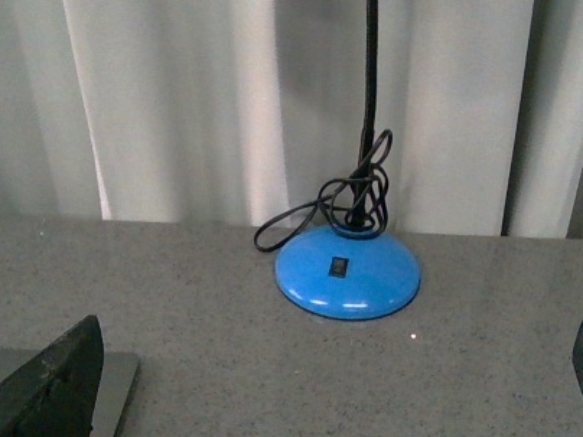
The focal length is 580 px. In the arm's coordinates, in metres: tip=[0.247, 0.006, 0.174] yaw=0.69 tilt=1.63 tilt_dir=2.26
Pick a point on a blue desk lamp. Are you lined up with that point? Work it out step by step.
Blue desk lamp: pixel (347, 271)
Going straight down, the gripper lands: below the image
Gap right in the image ≈ 0.046 m
Gap up in the image ≈ 0.359 m
Image right, in the arm's axes = (cos(yaw), sin(yaw)) = (cos(0.69), sin(0.69)) = (0.771, 0.637)
Image up, in the arm's axes = (-sin(yaw), cos(yaw)) = (-0.637, 0.771)
Move = gap right × image right + gap up × image up = 0.046 × (0.771, 0.637) + 0.359 × (-0.637, 0.771) = (-0.193, 0.306) m
Target = tip + move = (0.247, 0.006) + (-0.193, 0.306) = (0.054, 0.312) m
Length of the move = √((-0.193)² + 0.306²) = 0.362 m
Lined up (within 0.02 m)? 0.362 ≥ 0.02, so no
